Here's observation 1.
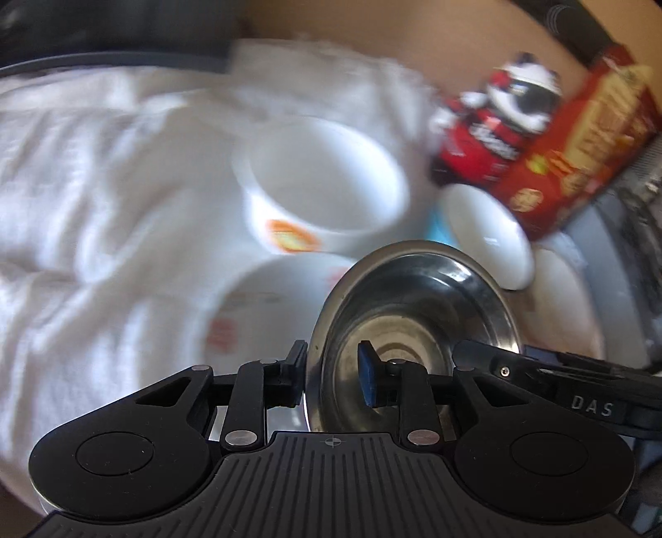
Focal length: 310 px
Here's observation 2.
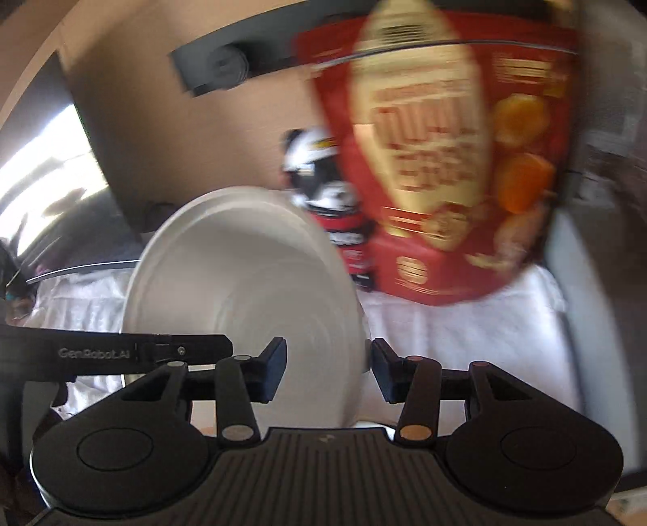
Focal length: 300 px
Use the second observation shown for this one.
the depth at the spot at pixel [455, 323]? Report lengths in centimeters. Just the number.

37.3

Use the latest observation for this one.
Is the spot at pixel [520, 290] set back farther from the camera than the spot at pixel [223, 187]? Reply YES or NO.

NO

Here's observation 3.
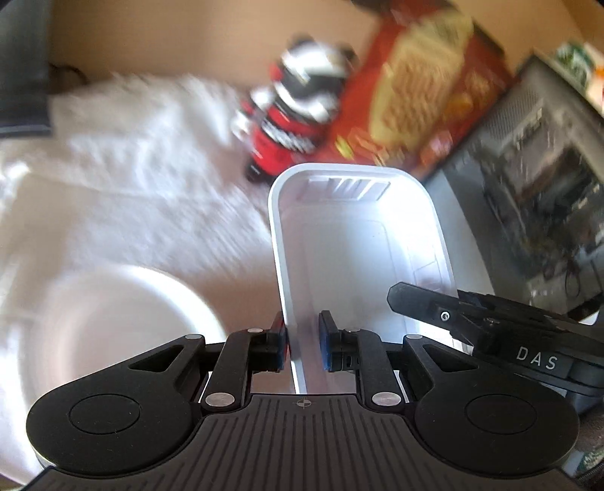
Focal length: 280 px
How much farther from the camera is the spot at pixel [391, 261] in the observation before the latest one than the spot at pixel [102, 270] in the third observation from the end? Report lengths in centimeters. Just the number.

17.1

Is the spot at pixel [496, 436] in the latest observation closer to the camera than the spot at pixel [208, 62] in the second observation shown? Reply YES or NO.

YES

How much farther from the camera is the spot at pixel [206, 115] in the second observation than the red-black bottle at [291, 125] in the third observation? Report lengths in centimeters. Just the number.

7.1

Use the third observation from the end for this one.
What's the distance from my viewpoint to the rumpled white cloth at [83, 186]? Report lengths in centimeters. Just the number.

20.7

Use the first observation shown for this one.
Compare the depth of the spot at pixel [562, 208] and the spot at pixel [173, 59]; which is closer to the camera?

spot at pixel [173, 59]

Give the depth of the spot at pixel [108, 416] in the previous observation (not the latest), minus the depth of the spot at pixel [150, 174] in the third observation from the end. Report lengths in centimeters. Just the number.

-18.5

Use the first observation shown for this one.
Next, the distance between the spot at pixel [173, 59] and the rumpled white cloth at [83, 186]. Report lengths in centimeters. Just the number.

16.3

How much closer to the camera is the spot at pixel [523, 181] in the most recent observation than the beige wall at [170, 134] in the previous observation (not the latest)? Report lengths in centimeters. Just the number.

10.5

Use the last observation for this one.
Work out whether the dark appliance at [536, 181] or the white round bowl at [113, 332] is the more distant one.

dark appliance

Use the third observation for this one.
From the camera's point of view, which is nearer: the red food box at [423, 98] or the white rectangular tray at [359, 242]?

white rectangular tray

